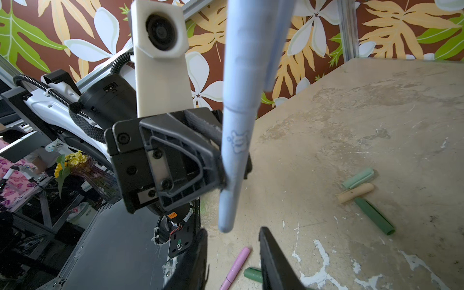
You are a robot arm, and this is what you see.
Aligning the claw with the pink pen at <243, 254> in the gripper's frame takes 2.5 centimetres right and 21.6 centimetres down.
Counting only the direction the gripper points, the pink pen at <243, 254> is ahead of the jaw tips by 12.1 centimetres.
